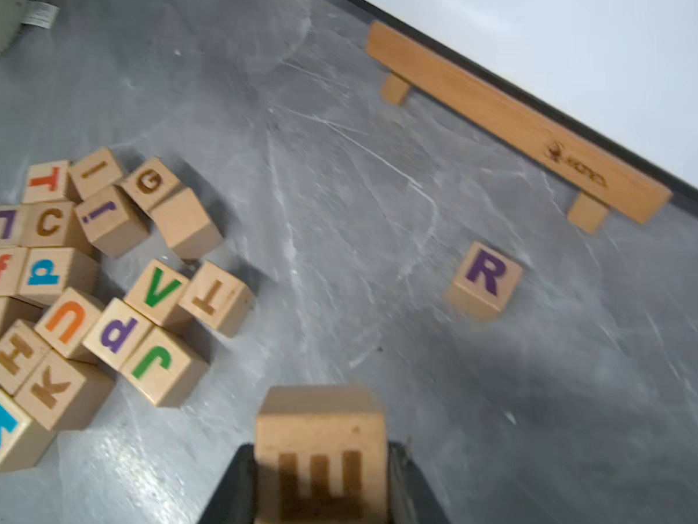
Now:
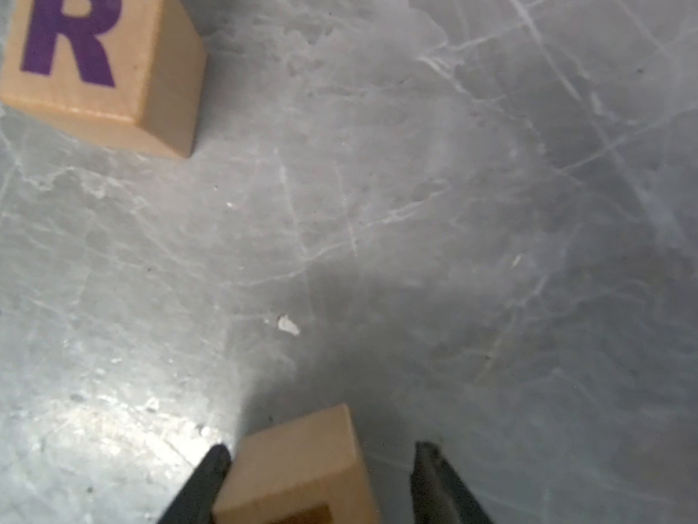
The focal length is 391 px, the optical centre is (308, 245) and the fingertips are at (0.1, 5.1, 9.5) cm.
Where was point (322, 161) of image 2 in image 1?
[545, 351]
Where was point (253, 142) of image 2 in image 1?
[515, 329]
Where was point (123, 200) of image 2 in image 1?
[450, 327]
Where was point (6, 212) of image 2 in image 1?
[399, 311]
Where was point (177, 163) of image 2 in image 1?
[478, 324]
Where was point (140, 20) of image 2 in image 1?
[511, 278]
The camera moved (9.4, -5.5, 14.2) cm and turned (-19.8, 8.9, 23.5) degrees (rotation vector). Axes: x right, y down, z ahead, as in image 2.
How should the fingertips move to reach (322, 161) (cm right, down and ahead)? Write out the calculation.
In image 1: (545, 351)
Lens distortion: small
With the camera's turn undone = (545, 351) rotated by (19.8, -8.9, -23.5) degrees = (465, 130)
Disparity in x = 465 - 322 = 143 px
Pixels from centre = 465 - 308 = 157 px
Depth = (focal length * move right - pixels from centre * move ahead) / disparity = (391 * 9.4 - 157 * 14.2) / 143 = (3675.4 - 2229.4) / 143 = 1446 / 143 = 10.1 cm
Right of the camera ≈ 0.4 cm
Down from the camera ≈ -2.0 cm
Offset = (right, down, depth) - fingertips = (0.4, -2.0, 10.1) - (0.1, 5.1, 9.5) = (0.3, -7.1, 0.6) cm
Between the fingers? no
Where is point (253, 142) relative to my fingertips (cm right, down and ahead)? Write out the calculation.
In image 1: (515, 329)
Lens distortion: small
With the camera's turn undone = (515, 329) rotated by (19.8, -8.9, -23.5) degrees = (435, 121)
Disparity in x = 435 - 253 = 182 px
Pixels from centre = 435 - 308 = 127 px
Depth = (focal length * move right - pixels from centre * move ahead) / disparity = (391 * 9.4 - 127 * 14.2) / 182 = (3675.4 - 1803.4) / 182 = 1872 / 182 = 10.3 cm
Right of the camera ≈ -1.5 cm
Down from the camera ≈ -2.5 cm
Offset = (right, down, depth) - fingertips = (-1.5, -2.5, 10.3) - (0.1, 5.1, 9.5) = (-1.6, -7.6, 0.8) cm
Between the fingers? no
